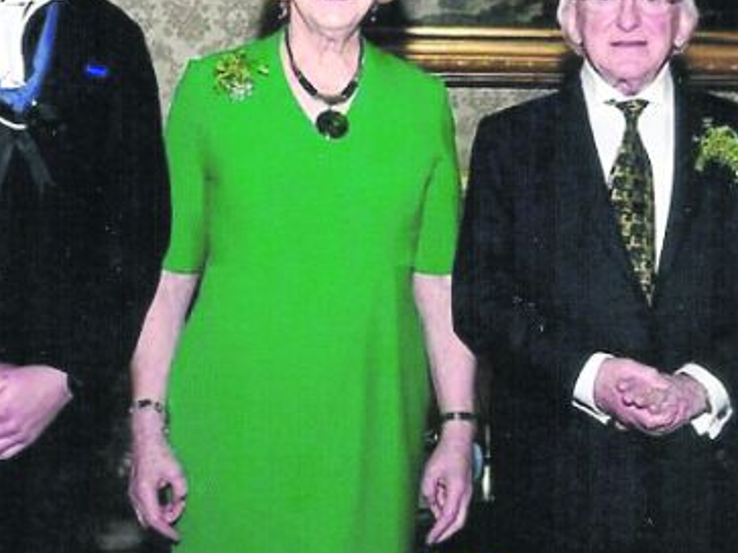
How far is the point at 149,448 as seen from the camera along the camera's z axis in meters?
2.48

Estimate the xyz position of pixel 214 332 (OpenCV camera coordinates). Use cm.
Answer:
(-24, 8, 246)

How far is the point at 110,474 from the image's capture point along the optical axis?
15.9ft

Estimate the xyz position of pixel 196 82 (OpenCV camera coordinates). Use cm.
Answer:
(-27, -30, 249)

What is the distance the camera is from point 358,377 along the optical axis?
2.47 m

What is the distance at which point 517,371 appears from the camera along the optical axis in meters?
2.47

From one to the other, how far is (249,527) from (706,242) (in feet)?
2.71

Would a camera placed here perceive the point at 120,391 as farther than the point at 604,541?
Yes

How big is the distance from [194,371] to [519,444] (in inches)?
20.3

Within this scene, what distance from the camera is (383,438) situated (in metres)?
2.51

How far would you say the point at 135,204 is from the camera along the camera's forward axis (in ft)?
7.77

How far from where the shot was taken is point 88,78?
231cm

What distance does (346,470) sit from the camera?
249 centimetres

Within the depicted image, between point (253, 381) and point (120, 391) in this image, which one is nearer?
point (253, 381)

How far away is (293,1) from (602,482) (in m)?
0.88

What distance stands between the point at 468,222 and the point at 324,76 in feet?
1.05

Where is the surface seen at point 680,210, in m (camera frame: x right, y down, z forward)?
(0.48, -0.10, 2.43)

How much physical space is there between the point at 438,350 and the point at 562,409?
241 mm

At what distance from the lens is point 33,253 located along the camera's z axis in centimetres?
228

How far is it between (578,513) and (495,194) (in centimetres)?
50
